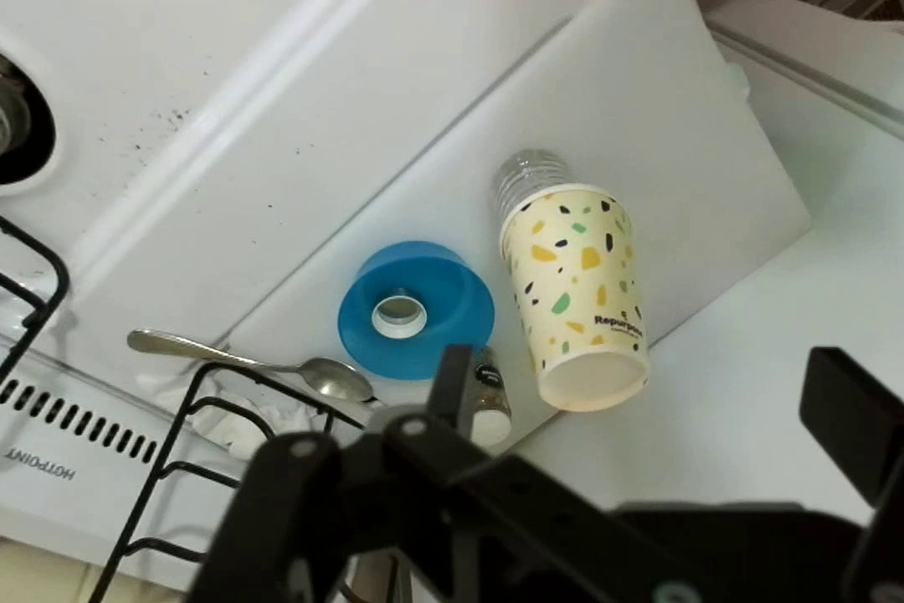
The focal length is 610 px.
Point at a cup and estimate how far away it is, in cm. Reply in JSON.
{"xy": [579, 290], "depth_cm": 33.0}
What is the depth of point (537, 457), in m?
0.654
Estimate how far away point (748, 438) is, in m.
0.515
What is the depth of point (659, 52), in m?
0.456
